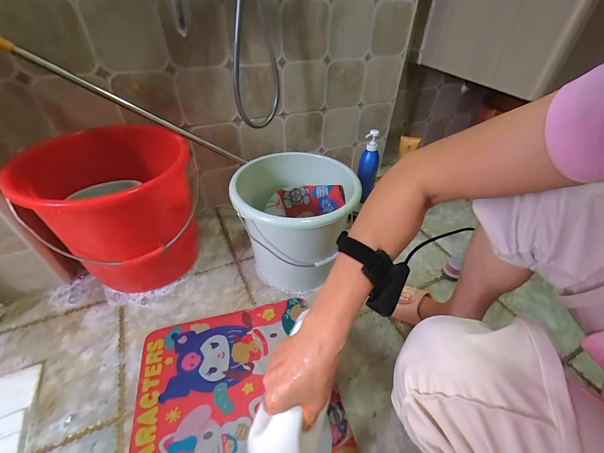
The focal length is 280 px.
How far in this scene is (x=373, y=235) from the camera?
32.9cm

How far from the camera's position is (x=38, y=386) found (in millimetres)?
590

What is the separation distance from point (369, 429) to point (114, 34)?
1076 millimetres

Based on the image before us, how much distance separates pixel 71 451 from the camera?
0.509 metres

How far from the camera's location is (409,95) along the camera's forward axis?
1190mm

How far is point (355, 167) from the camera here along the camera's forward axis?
4.090 ft

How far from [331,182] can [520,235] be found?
19.89 inches

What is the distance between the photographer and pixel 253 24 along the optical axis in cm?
67.5

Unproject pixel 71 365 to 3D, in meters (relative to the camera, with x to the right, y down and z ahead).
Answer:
(-0.490, 0.296, 0.621)

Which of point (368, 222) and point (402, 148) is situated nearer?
point (368, 222)

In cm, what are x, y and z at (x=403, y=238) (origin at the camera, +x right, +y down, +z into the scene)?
(11.8, 1.4, 32.5)

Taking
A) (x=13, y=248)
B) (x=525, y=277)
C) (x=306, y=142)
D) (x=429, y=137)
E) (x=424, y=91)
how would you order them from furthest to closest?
(x=429, y=137), (x=424, y=91), (x=306, y=142), (x=13, y=248), (x=525, y=277)

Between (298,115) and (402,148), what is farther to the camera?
(402,148)

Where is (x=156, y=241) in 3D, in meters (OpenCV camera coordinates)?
(-0.325, 0.035, 0.655)

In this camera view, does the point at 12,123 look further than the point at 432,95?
No

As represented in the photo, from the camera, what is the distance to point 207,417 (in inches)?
21.46

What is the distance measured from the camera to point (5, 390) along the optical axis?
0.580 meters

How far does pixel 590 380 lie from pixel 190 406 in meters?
0.851

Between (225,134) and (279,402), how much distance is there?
0.821 metres

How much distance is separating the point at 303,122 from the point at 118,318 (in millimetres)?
794

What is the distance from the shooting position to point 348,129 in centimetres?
107.6

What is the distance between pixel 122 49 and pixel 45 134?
0.288 metres

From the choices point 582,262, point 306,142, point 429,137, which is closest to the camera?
point 582,262
